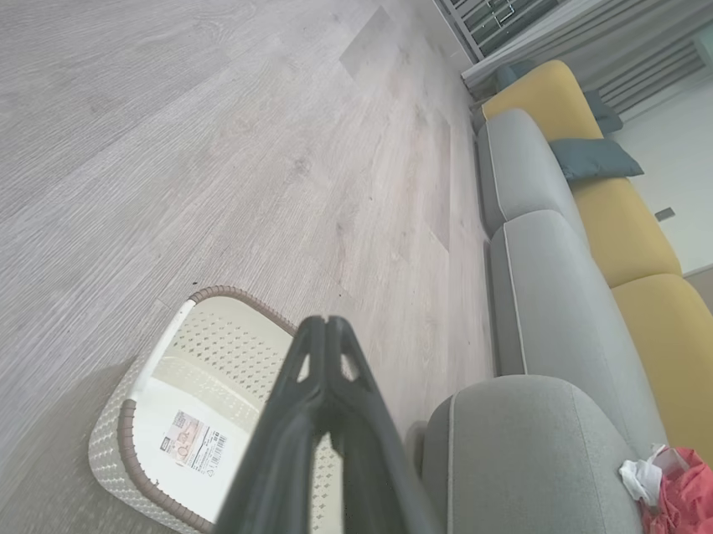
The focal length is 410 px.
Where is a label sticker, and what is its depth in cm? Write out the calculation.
Pixel: (192, 443)
Edges: (169, 431), (221, 459)
Size in pixels = √((221 − 169)² + (459 − 431)²) = 59 px
Actual size ≈ 7.7 cm
Depth = focal length × actual size ÷ size in pixels = 410 × 7.7 ÷ 59 = 53.5 cm
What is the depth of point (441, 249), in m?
1.473
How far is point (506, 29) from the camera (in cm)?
358.7
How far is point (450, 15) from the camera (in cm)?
354.7
